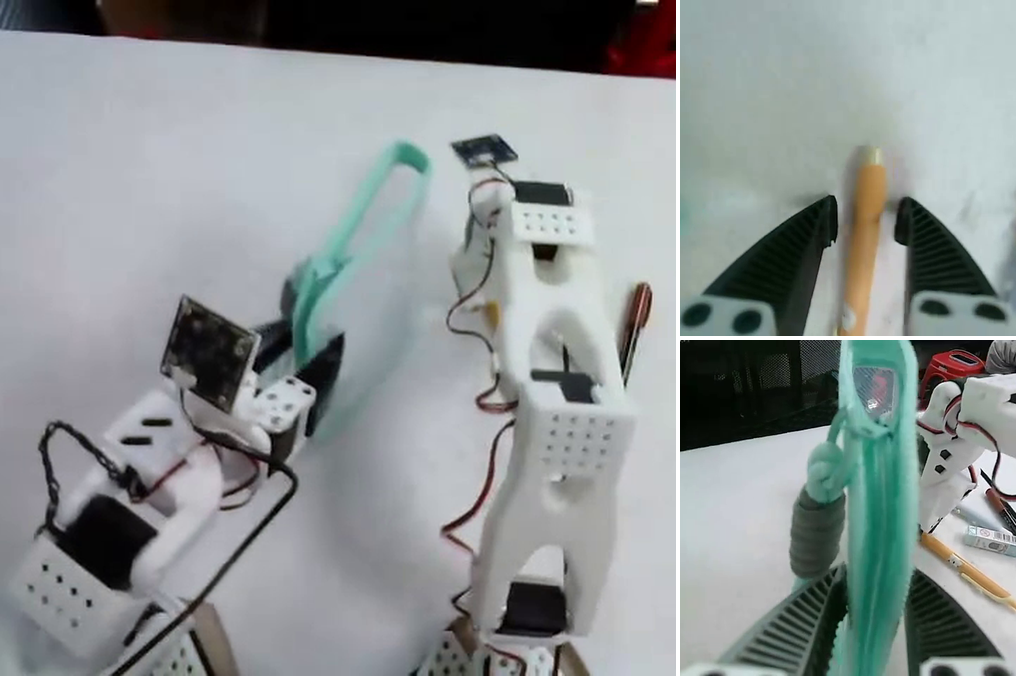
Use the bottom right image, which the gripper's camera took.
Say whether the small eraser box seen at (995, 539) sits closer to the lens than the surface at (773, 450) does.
yep
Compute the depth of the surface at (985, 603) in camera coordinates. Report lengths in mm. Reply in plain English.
Along the camera's viewing axis, the surface at (985, 603) is 283 mm out.
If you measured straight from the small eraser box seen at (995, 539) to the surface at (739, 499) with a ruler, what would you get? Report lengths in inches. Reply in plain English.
The actual distance between the small eraser box seen at (995, 539) and the surface at (739, 499) is close to 11.3 in.
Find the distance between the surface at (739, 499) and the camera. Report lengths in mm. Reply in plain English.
From the lens, the surface at (739, 499) is about 372 mm away.
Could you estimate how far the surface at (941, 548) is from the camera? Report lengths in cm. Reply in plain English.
The estimated depth of the surface at (941, 548) from the camera is 32.3 cm.
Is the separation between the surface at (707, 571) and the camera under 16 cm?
nope
